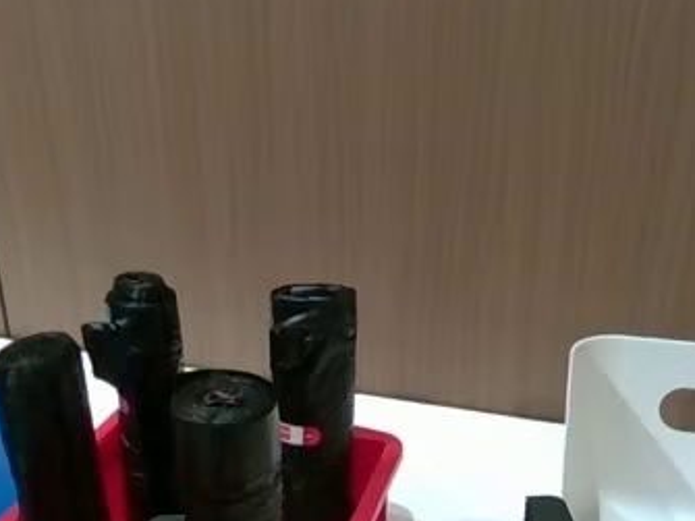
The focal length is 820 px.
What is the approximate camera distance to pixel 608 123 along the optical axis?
53.1 centimetres

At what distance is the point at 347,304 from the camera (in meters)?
0.42

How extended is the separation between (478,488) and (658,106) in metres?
0.27

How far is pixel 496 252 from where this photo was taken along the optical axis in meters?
0.58

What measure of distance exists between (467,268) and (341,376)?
0.20 m

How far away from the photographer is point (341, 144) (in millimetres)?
591

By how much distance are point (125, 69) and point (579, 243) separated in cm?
35.9

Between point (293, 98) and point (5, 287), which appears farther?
point (5, 287)

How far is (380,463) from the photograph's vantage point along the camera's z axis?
0.44 meters

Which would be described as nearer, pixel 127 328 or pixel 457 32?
pixel 127 328

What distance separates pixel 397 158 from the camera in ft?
1.91

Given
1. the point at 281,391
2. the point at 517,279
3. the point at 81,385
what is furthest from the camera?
the point at 517,279

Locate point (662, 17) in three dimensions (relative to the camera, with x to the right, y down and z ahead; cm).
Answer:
(19.3, -14.8, 50.2)

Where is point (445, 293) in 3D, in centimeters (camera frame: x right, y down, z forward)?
(7.2, 2.5, 60.5)

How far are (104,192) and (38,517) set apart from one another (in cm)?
34.4

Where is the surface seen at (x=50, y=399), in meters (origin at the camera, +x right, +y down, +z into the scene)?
(-0.130, 0.061, 0.355)

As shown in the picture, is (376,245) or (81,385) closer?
(81,385)

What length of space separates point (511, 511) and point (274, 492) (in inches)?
9.11

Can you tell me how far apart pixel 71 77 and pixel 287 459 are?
37.2cm

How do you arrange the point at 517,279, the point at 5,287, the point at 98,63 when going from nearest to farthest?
the point at 517,279 → the point at 98,63 → the point at 5,287

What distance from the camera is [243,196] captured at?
627 millimetres

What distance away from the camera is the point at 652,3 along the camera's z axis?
0.50m

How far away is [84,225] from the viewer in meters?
0.68
